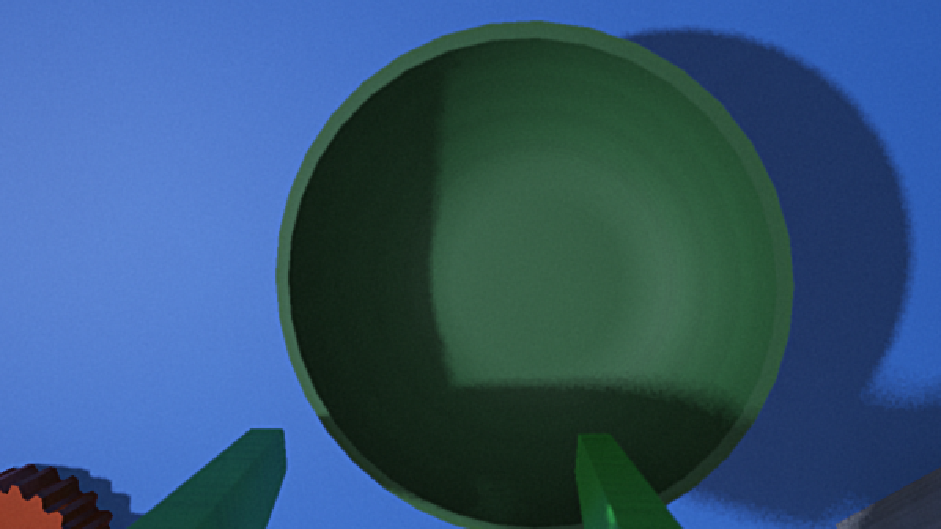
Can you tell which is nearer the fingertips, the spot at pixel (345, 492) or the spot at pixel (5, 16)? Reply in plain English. Of the spot at pixel (5, 16) and the spot at pixel (345, 492), the fingertips are closer to the spot at pixel (345, 492).
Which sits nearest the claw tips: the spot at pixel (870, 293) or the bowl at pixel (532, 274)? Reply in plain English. In the comparison of the spot at pixel (870, 293) and the bowl, the gripper's nearest is the bowl.
